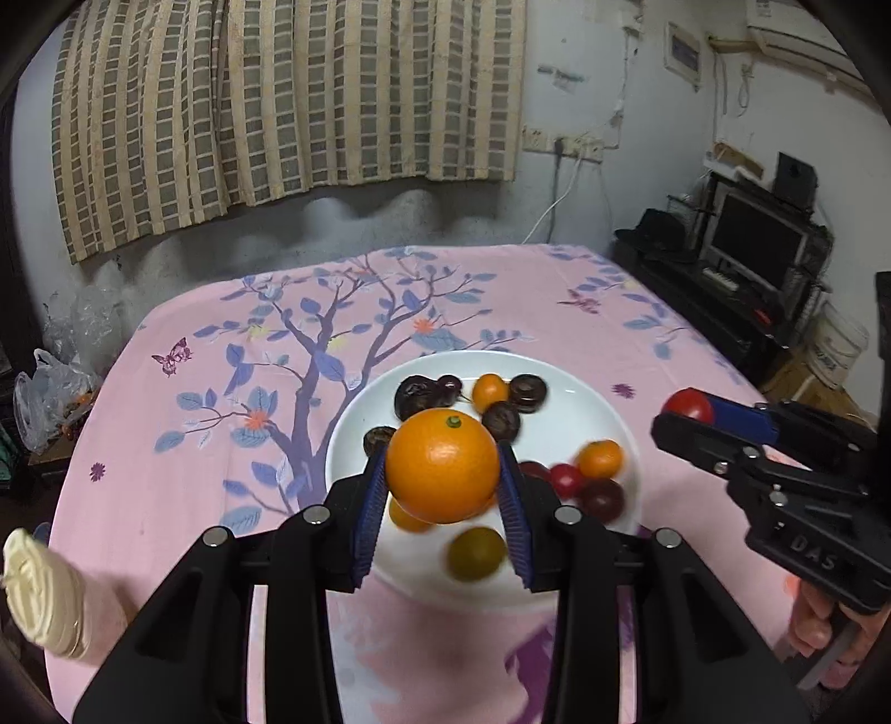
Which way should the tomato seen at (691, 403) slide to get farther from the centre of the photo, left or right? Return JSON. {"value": "right"}
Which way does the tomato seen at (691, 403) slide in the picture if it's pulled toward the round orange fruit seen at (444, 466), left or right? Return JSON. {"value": "left"}
